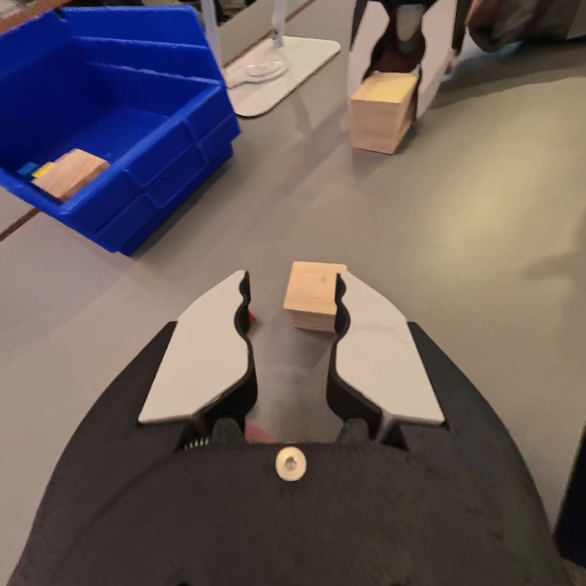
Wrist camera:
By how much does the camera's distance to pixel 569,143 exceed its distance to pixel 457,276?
4 centimetres farther.
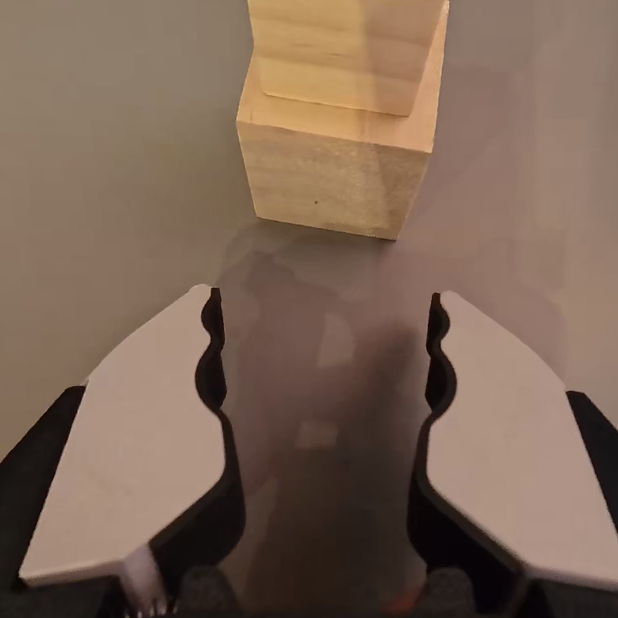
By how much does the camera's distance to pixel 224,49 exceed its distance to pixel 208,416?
11 centimetres farther.
